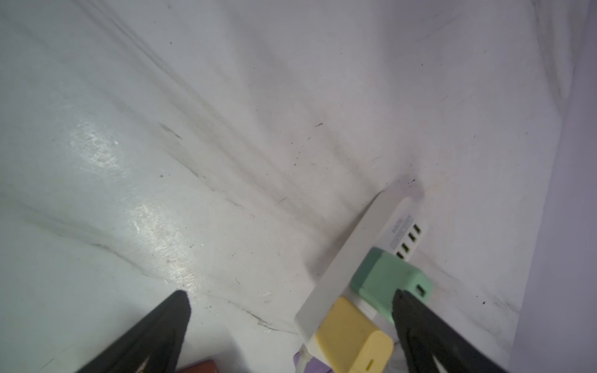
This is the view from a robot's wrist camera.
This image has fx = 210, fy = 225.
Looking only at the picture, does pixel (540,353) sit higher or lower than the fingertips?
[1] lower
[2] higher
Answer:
[1]
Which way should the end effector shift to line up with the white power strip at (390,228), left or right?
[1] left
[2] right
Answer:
[2]
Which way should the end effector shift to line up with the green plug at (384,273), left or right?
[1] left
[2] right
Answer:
[2]
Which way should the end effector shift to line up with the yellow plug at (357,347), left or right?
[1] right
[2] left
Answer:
[1]
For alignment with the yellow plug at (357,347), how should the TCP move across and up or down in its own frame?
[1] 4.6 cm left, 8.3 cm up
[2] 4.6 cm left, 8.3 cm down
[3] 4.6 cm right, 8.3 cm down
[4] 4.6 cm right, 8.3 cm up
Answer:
[3]
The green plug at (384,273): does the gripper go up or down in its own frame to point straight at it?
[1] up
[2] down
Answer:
[2]
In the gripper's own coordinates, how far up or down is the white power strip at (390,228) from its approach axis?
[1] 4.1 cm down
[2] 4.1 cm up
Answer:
[1]
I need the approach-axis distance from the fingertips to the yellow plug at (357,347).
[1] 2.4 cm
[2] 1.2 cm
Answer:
[1]
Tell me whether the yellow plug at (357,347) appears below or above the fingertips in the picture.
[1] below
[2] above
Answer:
[1]
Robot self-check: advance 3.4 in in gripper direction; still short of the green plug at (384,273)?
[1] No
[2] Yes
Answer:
[1]
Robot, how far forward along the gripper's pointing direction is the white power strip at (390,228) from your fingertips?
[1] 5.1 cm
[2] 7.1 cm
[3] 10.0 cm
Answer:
[3]
